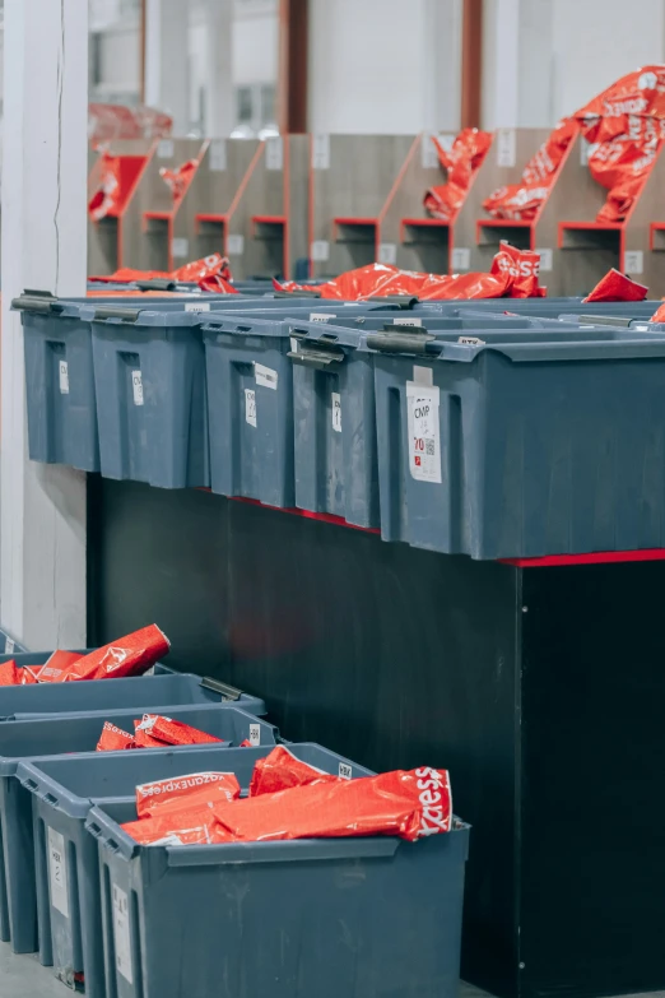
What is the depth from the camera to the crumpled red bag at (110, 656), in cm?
827.3
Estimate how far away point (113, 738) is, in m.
7.285
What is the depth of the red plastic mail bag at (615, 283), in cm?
906.2
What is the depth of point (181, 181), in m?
20.062
